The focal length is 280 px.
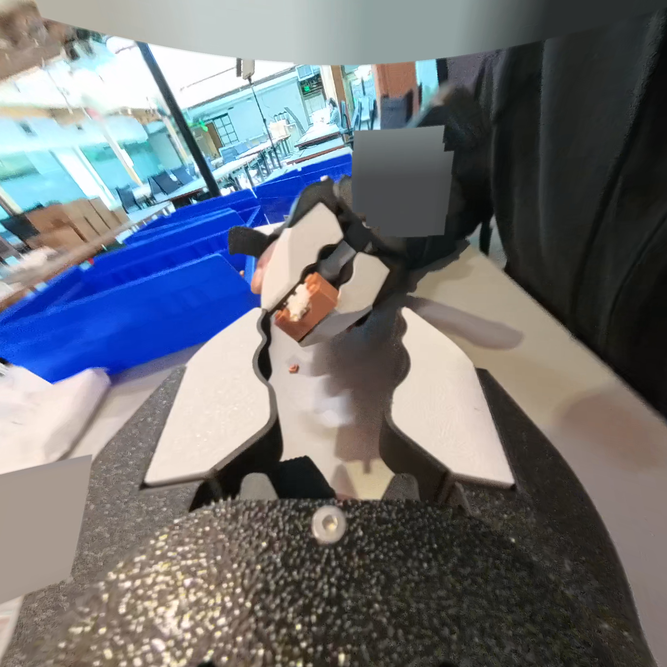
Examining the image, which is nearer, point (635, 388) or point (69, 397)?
point (635, 388)

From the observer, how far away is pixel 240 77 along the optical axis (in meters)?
3.004

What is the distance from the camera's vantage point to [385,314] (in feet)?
1.012

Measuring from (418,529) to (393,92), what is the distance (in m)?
1.788

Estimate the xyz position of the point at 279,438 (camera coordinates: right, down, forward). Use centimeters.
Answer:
(-1.5, 2.9, 7.6)

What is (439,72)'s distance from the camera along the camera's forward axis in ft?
2.399

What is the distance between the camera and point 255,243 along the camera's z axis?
8.72 inches

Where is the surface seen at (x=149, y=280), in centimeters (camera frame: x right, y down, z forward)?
(-19.3, -5.5, 29.3)

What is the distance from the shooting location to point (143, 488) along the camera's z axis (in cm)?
5.8

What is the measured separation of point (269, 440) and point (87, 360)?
39.1cm

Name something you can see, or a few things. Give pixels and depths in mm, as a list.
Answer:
- white table [451, 288]: 312 mm
- assembly [310, 306]: 142 mm

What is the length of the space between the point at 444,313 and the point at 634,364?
0.453ft

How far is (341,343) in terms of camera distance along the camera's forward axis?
28.9cm

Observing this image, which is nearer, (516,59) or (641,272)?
(641,272)

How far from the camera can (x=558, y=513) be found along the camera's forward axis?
2.14 inches

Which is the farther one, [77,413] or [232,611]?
[77,413]

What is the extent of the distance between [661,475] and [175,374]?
0.232m

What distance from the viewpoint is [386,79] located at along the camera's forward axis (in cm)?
131.9
